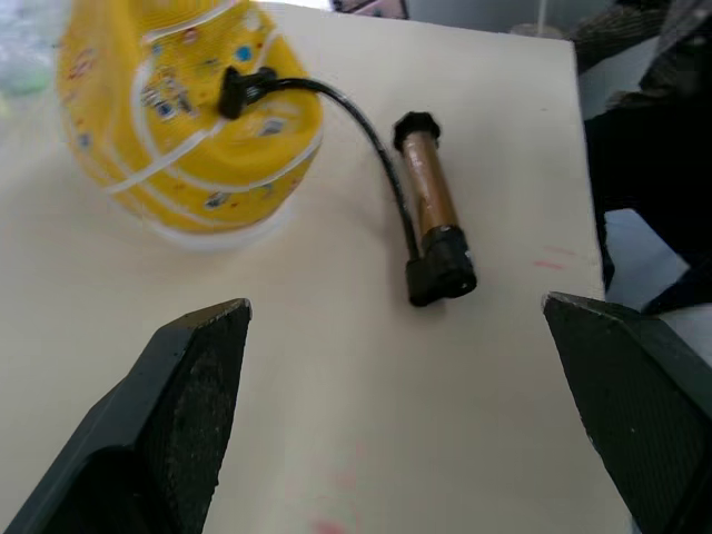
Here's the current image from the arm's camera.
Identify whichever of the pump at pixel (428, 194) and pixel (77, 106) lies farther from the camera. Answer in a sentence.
Of the pump at pixel (428, 194) and pixel (77, 106), the one with the larger depth is the pump at pixel (428, 194).

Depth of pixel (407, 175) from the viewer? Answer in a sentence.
Seen from the camera, pixel (407, 175) lies at a depth of 0.371 meters.

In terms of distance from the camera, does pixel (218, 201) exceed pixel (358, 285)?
No

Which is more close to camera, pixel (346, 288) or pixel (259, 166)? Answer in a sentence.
Weighing pixel (346, 288) against pixel (259, 166) for camera distance, the nearer is pixel (259, 166).

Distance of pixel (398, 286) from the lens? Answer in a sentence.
By my estimate, pixel (398, 286) is 0.294 meters from the camera.

